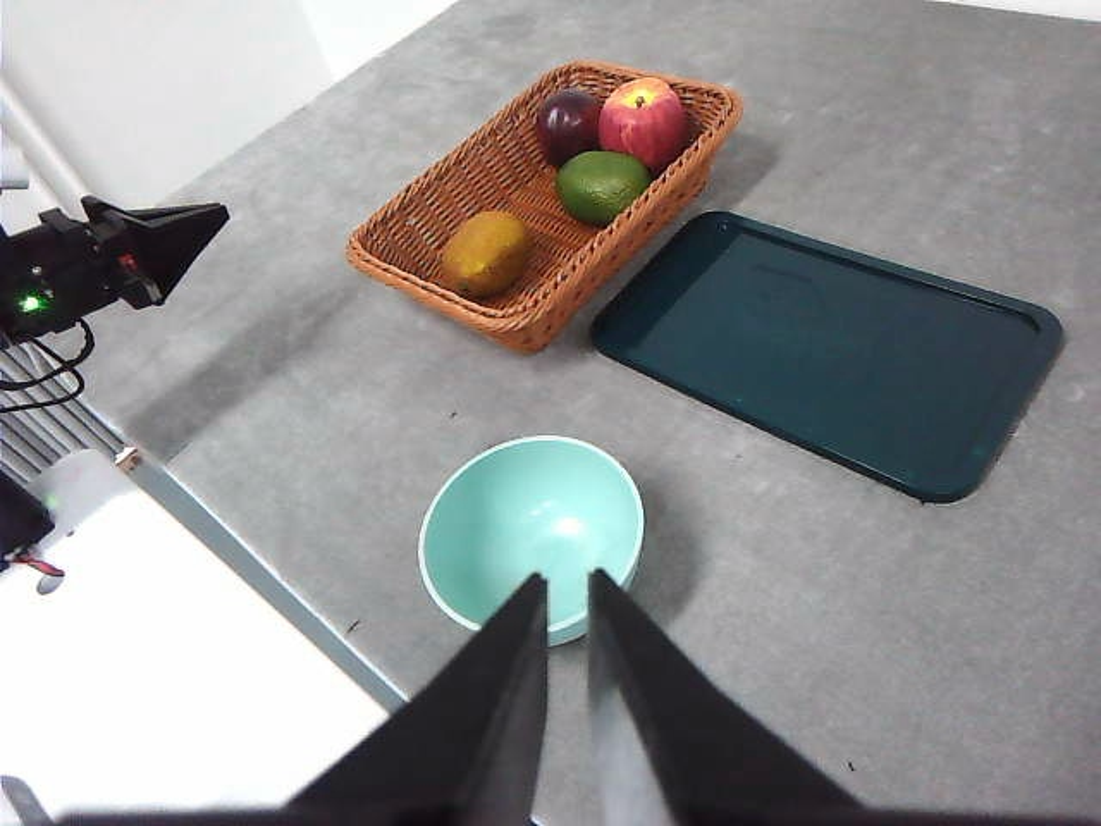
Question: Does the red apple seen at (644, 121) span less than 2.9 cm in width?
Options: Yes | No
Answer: No

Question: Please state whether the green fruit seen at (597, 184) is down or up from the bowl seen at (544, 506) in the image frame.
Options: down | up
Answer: up

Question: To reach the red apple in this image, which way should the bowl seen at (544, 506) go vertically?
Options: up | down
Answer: up

